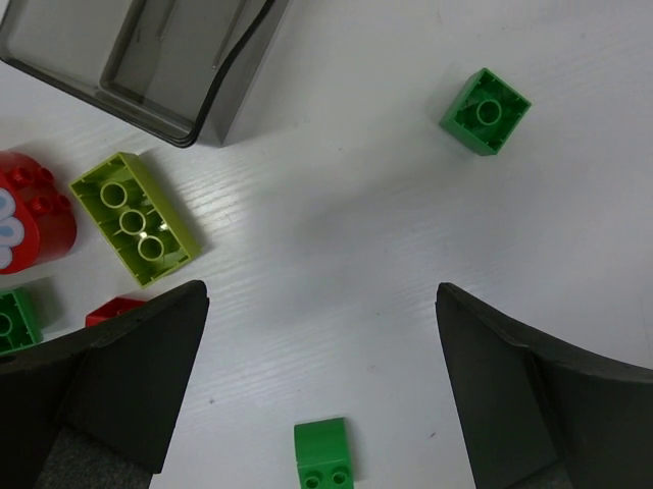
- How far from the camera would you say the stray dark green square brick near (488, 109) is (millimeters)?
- In camera coordinates, the stray dark green square brick near (488, 109) has a depth of 209 millimeters.
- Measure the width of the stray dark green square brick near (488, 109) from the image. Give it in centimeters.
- The real width of the stray dark green square brick near (488, 109) is roughly 3.4 centimeters.
